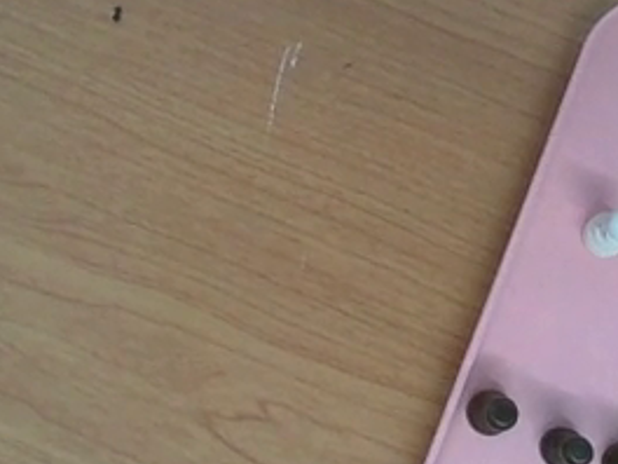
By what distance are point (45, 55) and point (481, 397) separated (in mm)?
202

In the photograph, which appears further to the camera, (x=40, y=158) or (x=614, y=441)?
(x=40, y=158)

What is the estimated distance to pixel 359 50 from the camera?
34.9cm

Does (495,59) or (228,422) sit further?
(495,59)

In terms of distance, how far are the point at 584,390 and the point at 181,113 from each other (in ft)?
0.582

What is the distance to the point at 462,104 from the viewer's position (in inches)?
13.51

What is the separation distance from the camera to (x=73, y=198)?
0.341m

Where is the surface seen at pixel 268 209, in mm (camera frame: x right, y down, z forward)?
(-14, -8, 338)

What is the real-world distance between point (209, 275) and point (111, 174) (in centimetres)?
5.1

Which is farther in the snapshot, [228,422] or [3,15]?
[3,15]

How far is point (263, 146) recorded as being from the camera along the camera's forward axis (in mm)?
342

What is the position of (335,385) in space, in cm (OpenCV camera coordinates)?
(1.0, 5.4, 32.4)

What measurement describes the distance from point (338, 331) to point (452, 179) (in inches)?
2.77

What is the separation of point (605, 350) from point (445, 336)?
0.058 metres

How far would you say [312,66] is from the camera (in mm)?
348

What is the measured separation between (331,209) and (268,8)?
0.081m

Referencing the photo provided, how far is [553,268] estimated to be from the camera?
0.327 meters

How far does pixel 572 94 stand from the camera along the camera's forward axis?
12.90 inches

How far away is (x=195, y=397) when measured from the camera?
1.065 feet

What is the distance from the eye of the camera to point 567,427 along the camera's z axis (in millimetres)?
315

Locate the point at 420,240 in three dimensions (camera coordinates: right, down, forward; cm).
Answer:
(4.1, 0.3, 33.3)
